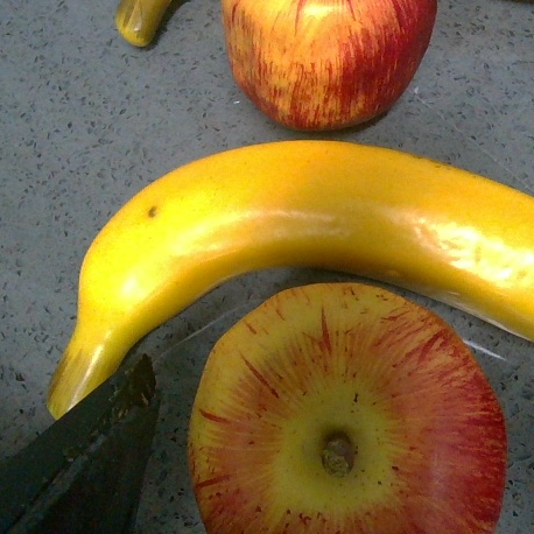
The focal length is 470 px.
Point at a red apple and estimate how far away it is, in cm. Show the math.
Pixel: (349, 423)
Endpoints: (192, 408), (499, 408)
Span in the image = 499 − 192 = 307 px
Physical span ≈ 6.2 cm
Depth = focal length × physical span ÷ span in the image = 470 × 6.2 ÷ 307 = 9.5 cm
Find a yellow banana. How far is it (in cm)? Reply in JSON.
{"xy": [367, 225], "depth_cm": 13.1}
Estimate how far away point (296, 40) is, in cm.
12.7
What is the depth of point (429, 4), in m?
0.13
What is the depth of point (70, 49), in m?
0.20
